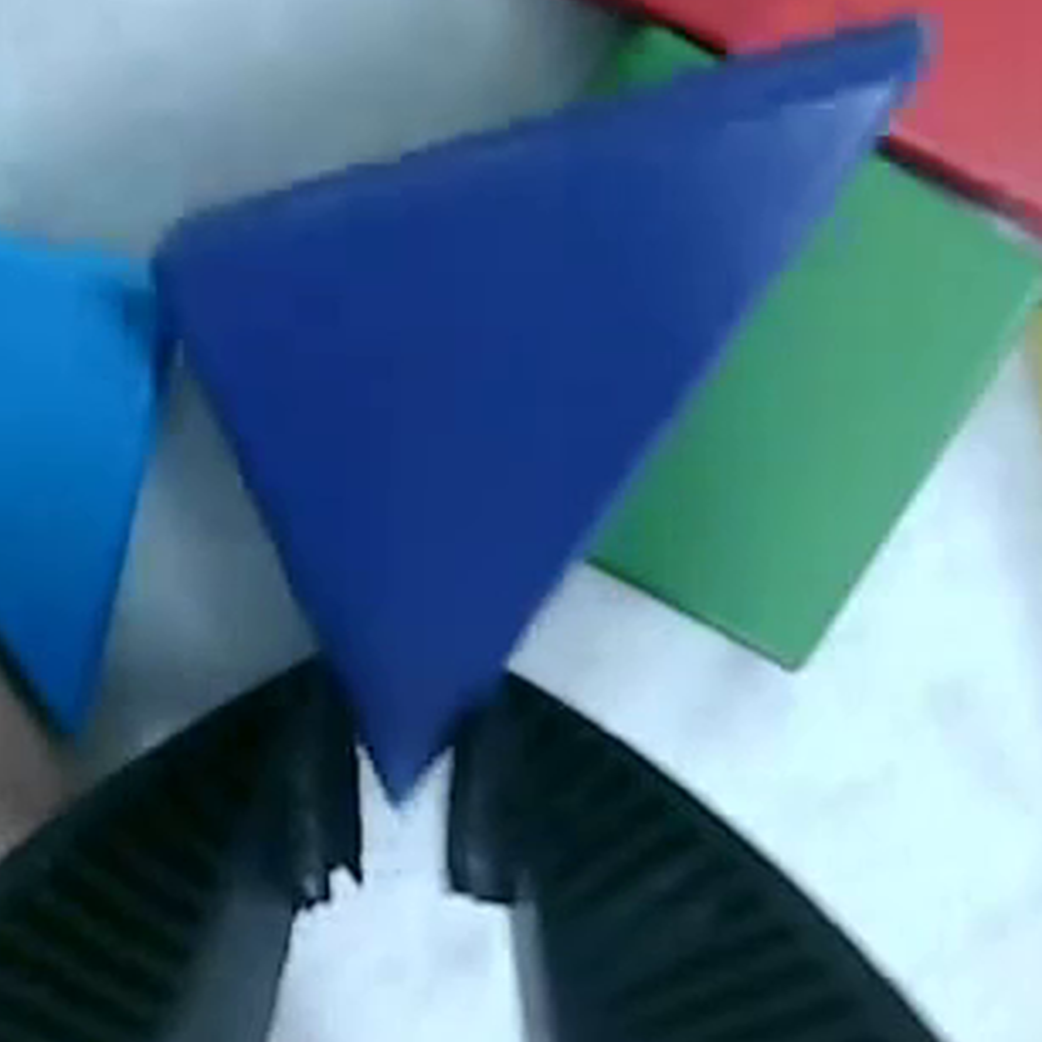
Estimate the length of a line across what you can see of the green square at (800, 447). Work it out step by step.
True size ≈ 3.5 cm
Endpoints: (693, 612), (959, 206)
Apparent size = √((959 - 693)² + (612 - 206)²) = 485 px
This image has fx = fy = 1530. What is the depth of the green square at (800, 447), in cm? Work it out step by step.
Depth = focal length · true size / apparent size = 1530 · 3.5 / 485 = 11.0 cm
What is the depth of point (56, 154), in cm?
10.8
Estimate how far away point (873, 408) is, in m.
0.112
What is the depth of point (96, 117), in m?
0.107
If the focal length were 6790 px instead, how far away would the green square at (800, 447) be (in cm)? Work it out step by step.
Depth = focal length · true size / apparent size = 6790 · 3.5 / 485 = 49.0 cm
